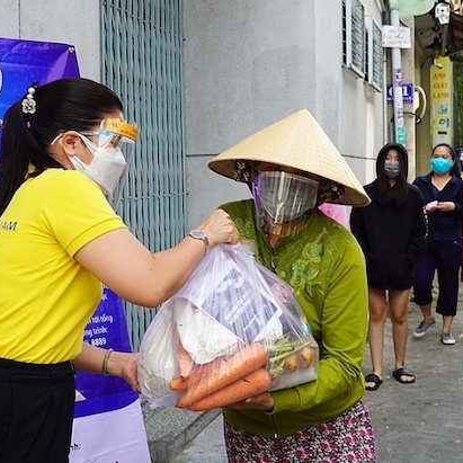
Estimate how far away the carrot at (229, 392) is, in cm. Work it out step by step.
Endpoints: (191, 410), (267, 373)
True size ≈ 21.1 cm
Apparent size = √((267 − 191)² + (410 − 373)²) = 85 px
Focal length ≈ 770 px
Depth = focal length × true size / apparent size = 770 × 21.1 / 85 = 191.1 cm
